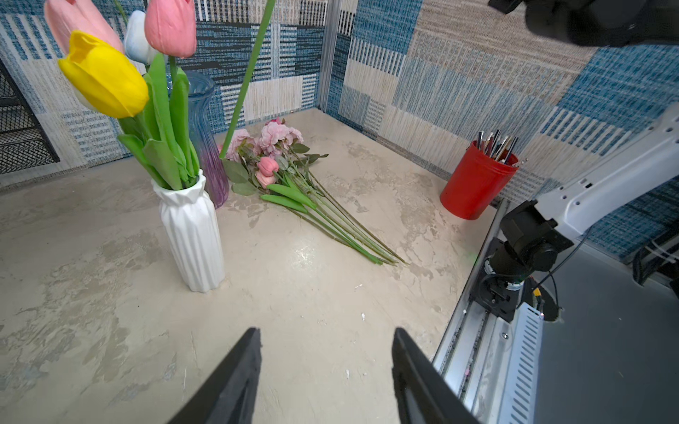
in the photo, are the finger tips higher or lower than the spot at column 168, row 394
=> Higher.
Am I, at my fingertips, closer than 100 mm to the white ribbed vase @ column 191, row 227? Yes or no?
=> No.
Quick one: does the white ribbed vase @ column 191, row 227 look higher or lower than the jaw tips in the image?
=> Higher.
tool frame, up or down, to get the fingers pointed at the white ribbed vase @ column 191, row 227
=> Down.
